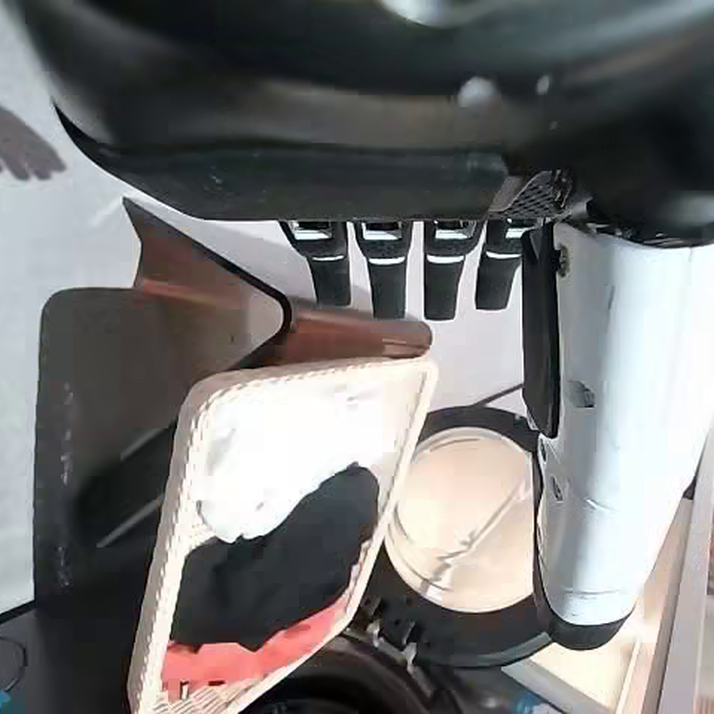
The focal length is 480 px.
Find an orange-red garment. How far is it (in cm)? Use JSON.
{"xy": [222, 662], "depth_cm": 48.0}
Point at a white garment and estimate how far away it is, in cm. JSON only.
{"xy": [281, 439], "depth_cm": 43.3}
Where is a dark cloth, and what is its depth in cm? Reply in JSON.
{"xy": [246, 591], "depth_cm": 45.9}
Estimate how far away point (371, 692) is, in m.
0.584
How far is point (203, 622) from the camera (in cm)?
44.9
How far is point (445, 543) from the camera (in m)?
0.672
